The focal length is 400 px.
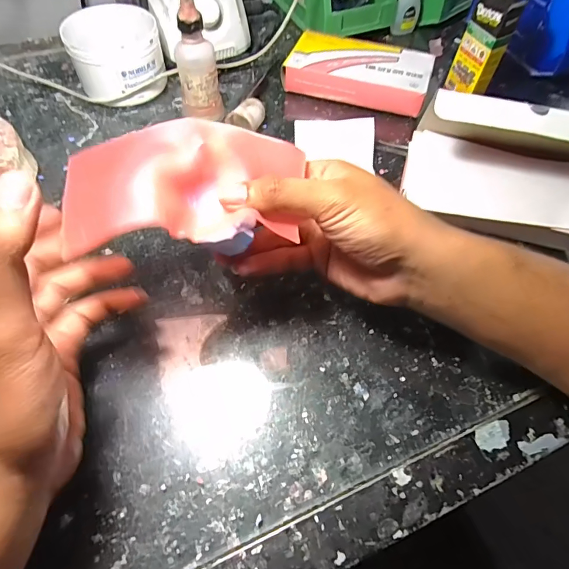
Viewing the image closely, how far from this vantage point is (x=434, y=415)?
0.850 ft

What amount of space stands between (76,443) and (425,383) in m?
0.213

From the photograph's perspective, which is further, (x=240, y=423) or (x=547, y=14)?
(x=547, y=14)

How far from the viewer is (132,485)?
9.10 inches

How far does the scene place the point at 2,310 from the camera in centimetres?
14.3

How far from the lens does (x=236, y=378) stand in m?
0.268

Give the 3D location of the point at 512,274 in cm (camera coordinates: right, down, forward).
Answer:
(12.4, -0.6, 21.6)

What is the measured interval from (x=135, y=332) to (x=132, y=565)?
0.456ft

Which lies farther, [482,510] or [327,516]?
[482,510]

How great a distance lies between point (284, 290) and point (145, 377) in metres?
0.118

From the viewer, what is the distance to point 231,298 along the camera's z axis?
0.301 metres

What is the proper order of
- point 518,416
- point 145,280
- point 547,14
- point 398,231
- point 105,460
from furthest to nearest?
point 547,14
point 145,280
point 518,416
point 105,460
point 398,231

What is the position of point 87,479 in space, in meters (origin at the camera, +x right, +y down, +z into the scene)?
(-0.116, 0.116, 0.234)

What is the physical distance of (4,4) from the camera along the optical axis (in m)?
0.467

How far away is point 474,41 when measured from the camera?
0.394m

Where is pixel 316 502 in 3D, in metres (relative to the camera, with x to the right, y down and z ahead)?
(0.019, 0.128, 0.232)

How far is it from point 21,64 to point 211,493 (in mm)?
511

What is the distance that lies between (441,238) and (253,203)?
10.6 centimetres

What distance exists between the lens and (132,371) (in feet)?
0.879

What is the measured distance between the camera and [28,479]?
0.154 m

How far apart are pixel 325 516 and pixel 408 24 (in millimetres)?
567

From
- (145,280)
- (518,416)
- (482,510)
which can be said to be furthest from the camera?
(482,510)

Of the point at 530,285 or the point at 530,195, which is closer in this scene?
the point at 530,285
